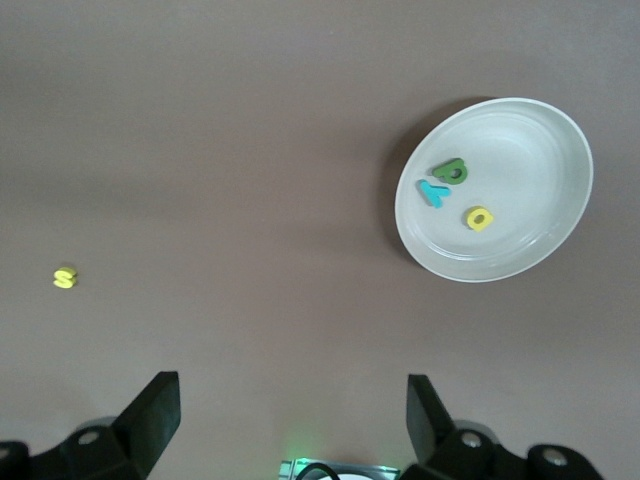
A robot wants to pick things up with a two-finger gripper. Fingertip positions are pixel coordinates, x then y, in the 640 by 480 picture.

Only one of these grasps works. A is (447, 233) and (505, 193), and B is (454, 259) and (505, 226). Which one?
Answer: A

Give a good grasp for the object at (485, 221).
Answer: [[462, 202], [490, 229]]

